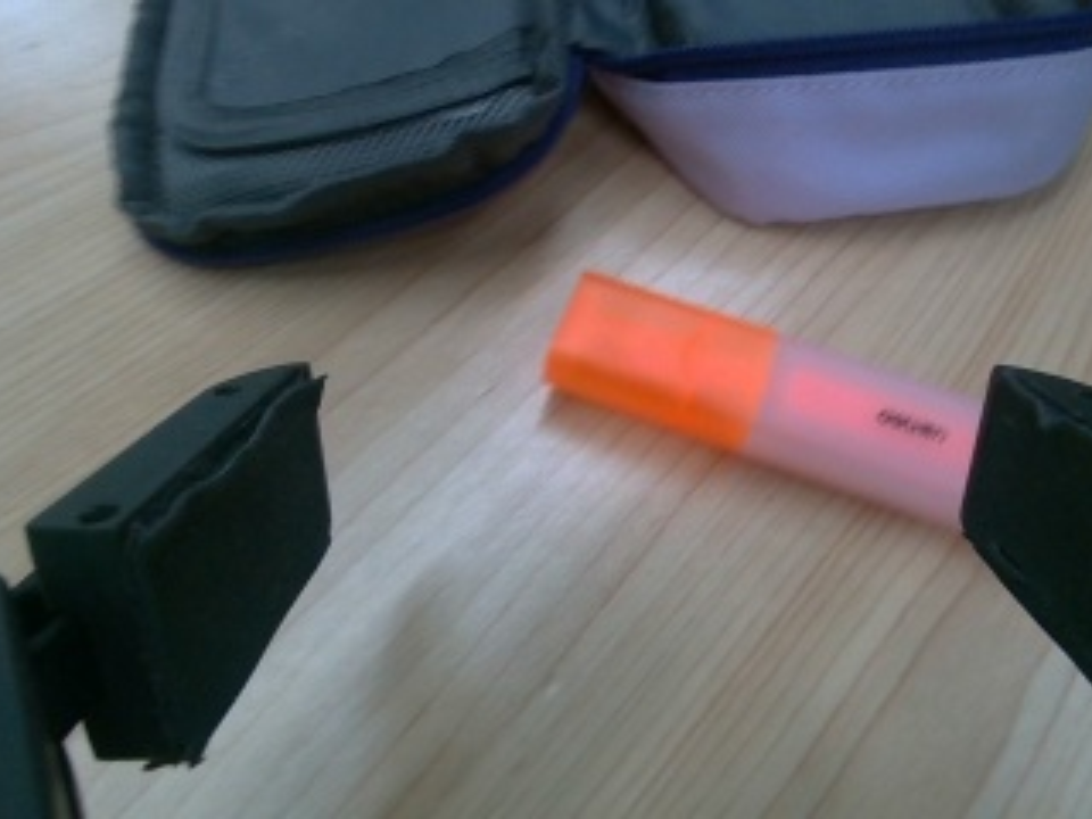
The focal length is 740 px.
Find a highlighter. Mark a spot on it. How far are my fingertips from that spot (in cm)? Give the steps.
Where the fingertips would meet: at (666, 423), depth ≈ 11.2 cm
Highlighter: at (766, 397), depth ≈ 13.4 cm
Forward = object depth − fingertip depth = 13.4 − 11.2 = 2.2 cm
Right of the fingertips ≈ 2.0 cm
Down from the fingertips ≈ -0.4 cm
Distance = √(forward² + right² + down²) = √(2.2² + 2.0² + (-0.4)²) = 3.0 cm
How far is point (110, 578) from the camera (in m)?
0.061
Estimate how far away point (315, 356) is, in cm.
15.1
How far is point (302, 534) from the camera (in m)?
0.089
